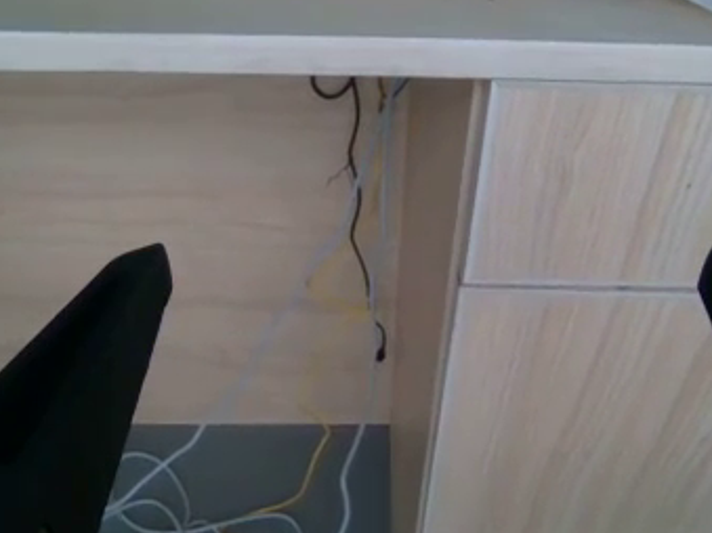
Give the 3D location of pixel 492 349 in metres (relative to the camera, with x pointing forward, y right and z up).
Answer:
(0.460, 0.093, -0.056)

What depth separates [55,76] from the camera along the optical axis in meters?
0.851

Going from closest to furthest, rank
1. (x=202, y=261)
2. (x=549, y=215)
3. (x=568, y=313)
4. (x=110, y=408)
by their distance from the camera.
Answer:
(x=110, y=408), (x=549, y=215), (x=568, y=313), (x=202, y=261)

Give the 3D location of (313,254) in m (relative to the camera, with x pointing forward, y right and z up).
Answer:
(1.026, -0.061, 0.017)

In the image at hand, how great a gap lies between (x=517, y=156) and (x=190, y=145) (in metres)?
0.630

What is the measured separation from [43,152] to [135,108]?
0.147 metres

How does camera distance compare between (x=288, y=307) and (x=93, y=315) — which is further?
(x=288, y=307)

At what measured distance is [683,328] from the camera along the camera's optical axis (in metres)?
0.445

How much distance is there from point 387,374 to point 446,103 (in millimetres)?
809

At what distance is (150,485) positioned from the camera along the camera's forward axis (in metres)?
1.203

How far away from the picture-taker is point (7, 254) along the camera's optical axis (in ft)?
3.375

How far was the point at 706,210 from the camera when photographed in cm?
38.6

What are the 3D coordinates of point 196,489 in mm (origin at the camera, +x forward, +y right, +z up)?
(1197, -277, -391)

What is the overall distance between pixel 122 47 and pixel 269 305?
0.773 meters

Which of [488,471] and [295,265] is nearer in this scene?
[488,471]

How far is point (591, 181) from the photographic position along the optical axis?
37.5 cm

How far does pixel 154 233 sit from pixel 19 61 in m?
0.670

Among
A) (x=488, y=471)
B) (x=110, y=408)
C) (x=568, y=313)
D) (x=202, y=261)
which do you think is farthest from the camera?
(x=202, y=261)

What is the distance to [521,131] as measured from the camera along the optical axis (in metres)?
0.356

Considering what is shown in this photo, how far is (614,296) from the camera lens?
1.403ft

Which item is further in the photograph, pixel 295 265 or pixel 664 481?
pixel 295 265

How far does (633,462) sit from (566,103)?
33.5 centimetres

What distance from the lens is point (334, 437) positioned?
4.113 feet
